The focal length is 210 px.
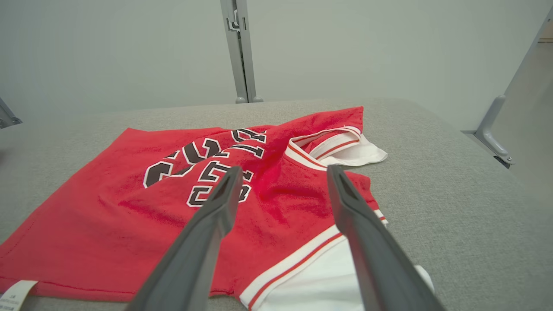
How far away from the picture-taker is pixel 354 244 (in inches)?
2.89

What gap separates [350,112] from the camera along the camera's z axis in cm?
32.1

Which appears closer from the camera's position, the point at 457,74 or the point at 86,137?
the point at 86,137

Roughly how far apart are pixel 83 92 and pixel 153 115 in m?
0.622

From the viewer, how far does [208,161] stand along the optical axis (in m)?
0.246

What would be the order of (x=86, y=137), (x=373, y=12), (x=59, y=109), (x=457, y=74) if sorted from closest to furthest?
(x=86, y=137) → (x=373, y=12) → (x=457, y=74) → (x=59, y=109)

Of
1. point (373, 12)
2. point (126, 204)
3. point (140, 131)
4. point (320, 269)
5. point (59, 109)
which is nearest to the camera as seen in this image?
point (320, 269)

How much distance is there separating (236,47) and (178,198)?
25.36 inches

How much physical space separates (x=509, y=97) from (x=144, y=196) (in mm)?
1193

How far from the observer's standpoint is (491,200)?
25.1cm

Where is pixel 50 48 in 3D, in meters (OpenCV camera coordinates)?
(-0.794, -0.378, 0.696)

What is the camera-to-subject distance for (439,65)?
0.741 m

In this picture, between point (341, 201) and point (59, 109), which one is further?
point (59, 109)

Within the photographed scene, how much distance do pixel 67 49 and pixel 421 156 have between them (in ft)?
3.581

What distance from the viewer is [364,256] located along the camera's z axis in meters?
0.066

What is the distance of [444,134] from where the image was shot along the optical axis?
1.202 ft

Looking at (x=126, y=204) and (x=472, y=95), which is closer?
(x=126, y=204)

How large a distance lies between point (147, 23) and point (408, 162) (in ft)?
2.729

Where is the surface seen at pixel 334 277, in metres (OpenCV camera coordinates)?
(0.049, 0.103, 0.179)

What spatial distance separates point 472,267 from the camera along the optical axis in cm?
19.5

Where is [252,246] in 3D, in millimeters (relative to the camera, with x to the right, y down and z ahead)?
(-22, 87, 203)

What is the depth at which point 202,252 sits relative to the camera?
6.6cm

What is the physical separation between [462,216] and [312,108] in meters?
0.306
